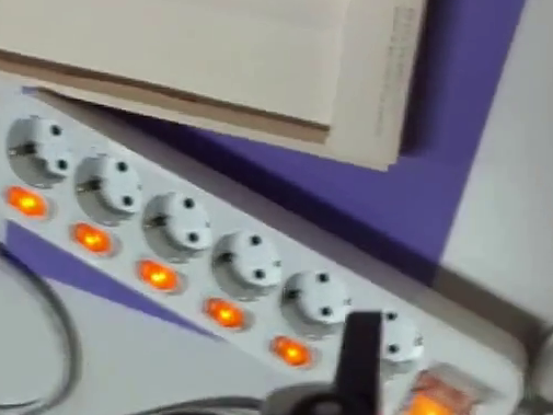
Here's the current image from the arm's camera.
From the viewpoint of this photo, the point at x=552, y=70 is thirty-nine centimetres away.
The segment joining the point at x=528, y=140 and the point at x=366, y=406 has a length of thirty centimetres.
Along the camera's viewing axis, the point at x=2, y=52 is forty-eight centimetres out.
